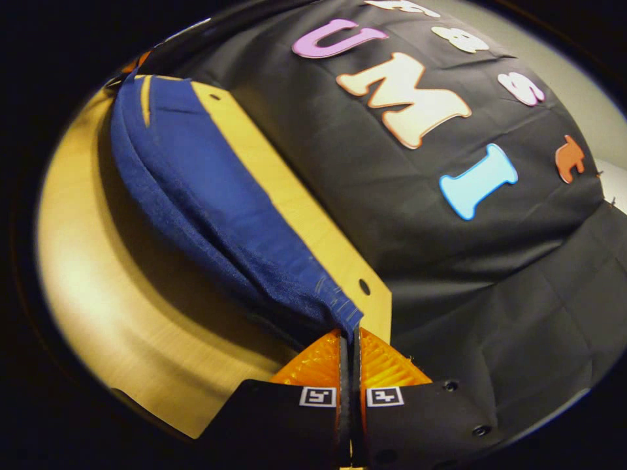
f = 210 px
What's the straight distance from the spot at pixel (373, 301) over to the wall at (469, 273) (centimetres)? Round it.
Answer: About 40 centimeters.
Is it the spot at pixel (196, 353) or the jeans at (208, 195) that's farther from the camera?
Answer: The jeans at (208, 195).
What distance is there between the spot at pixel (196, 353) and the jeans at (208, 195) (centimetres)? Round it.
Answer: About 25 centimeters.
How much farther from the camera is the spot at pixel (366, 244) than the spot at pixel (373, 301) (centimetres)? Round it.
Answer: About 12 centimeters.
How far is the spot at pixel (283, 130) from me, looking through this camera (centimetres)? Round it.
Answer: About 58 centimeters.
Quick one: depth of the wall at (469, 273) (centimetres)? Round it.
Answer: About 59 centimeters.
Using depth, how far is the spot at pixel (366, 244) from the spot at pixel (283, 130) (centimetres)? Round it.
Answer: About 50 centimeters.
